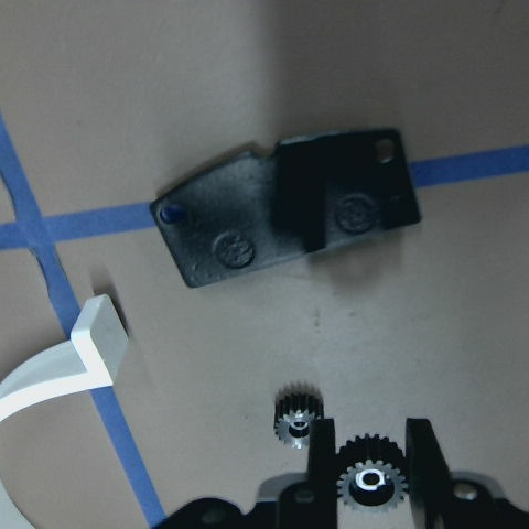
in the photo, does the white arc strip have to go down or up to get to the bearing gear at pixel <369, 481>?
A: down B: up
-> A
The flat black plate at pixel <290, 211>: which way does the white arc strip have to move to get there, right or left?
A: right B: left
-> A
Does the flat black plate at pixel <290, 211> measure wider than 1.7 cm?
A: Yes B: No
-> A
